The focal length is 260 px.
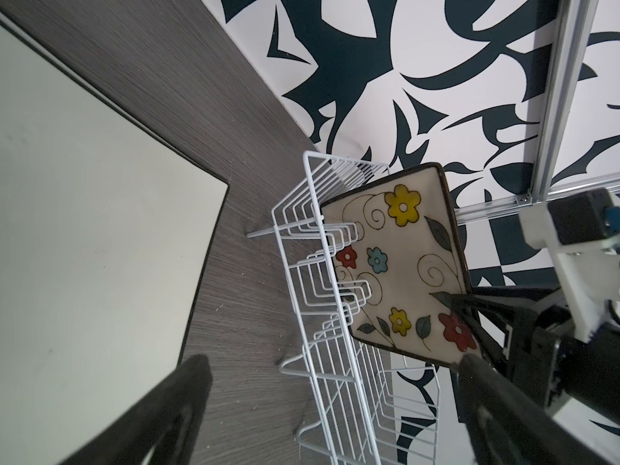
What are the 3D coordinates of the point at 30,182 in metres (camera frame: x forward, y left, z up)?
(0.143, 0.141, 0.024)

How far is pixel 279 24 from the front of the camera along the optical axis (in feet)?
1.19

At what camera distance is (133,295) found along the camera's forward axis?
0.17 m

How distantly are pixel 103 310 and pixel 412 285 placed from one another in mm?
289

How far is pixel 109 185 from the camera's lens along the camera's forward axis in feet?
0.57

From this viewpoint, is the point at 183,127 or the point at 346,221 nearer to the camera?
the point at 183,127

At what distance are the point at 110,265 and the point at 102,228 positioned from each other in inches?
0.82

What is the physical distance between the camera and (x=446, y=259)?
0.27 meters

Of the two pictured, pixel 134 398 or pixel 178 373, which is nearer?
pixel 178 373

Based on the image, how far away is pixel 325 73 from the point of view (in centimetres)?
41.8

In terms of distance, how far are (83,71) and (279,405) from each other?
13.28 inches

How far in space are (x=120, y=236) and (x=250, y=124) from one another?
0.23 meters

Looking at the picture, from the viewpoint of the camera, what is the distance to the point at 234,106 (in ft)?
1.08

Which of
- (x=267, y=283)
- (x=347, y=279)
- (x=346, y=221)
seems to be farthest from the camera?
(x=347, y=279)

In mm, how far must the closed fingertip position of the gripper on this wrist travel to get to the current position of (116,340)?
135

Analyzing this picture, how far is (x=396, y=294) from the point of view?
1.099 feet

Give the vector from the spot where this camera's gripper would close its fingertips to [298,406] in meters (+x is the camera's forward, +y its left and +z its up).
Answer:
(0.236, 0.019, -0.153)

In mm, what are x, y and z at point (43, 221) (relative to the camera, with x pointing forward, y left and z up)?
(145, 135, 6)

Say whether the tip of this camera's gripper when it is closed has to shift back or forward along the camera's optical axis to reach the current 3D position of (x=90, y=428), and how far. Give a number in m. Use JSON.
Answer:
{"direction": "forward", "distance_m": 0.052}

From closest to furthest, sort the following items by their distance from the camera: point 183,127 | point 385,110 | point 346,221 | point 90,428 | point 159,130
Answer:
point 90,428, point 159,130, point 183,127, point 346,221, point 385,110

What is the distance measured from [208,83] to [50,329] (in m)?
0.26

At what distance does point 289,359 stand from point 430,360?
16.9 cm

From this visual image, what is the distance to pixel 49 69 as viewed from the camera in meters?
0.16

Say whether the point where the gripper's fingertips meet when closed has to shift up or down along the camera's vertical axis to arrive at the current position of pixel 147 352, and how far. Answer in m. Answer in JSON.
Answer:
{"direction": "down", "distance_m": 0.023}

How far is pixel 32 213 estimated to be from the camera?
14.2 cm

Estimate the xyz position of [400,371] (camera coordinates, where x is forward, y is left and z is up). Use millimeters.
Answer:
(681, -243, -342)
